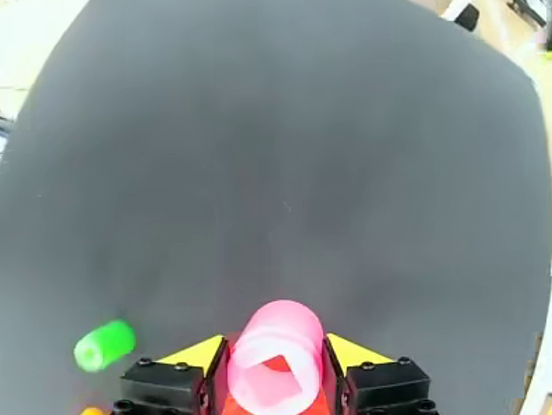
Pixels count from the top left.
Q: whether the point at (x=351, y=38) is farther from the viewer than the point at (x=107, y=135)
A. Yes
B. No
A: A
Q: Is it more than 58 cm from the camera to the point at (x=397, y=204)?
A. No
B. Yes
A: A
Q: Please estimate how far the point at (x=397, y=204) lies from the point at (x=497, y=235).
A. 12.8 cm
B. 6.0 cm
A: A
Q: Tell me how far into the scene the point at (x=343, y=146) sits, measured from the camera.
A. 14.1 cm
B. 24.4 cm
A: B
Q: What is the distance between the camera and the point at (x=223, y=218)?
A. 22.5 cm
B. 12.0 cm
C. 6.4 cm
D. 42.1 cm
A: A
